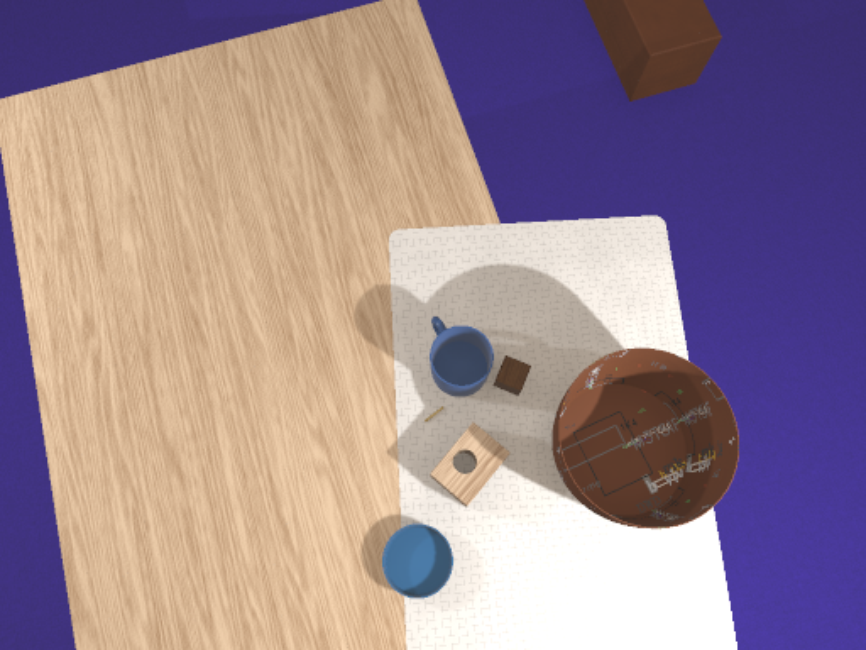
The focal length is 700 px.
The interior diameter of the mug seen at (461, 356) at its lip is 77 mm.
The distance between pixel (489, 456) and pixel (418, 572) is 172 mm.
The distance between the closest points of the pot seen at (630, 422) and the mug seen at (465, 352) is 96 mm.
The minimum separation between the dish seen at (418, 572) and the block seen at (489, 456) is 45 mm.
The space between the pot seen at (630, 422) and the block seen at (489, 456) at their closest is 53 mm.
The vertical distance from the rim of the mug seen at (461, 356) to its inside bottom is 64 mm.
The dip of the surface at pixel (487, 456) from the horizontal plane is 0 degrees.
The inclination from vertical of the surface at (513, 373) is 90 degrees.
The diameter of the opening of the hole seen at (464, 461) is 31 mm.
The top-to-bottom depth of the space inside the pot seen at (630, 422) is 127 mm.
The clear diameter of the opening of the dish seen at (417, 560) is 85 mm.
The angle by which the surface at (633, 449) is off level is 0 degrees.
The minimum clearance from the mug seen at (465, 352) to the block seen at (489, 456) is 40 mm.
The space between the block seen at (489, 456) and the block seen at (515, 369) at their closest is 63 mm.
